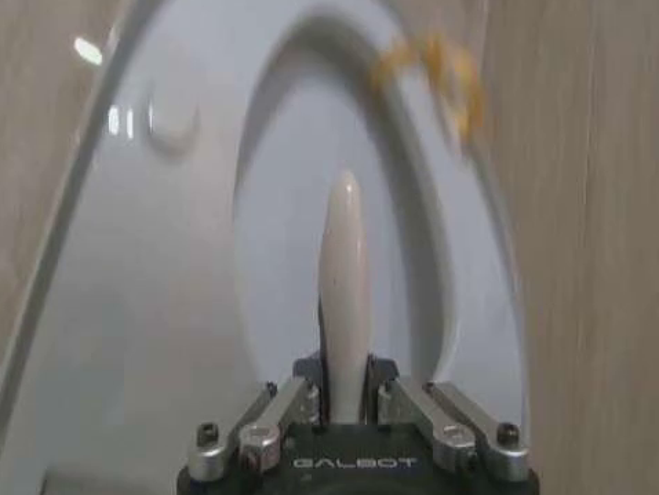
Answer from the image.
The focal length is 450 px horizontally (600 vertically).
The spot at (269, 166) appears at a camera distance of thirty-nine centimetres.
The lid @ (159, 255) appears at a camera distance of twenty-five centimetres.
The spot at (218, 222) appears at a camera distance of twenty-seven centimetres.
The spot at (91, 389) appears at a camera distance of twenty-four centimetres.
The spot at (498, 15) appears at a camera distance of one hundred one centimetres.
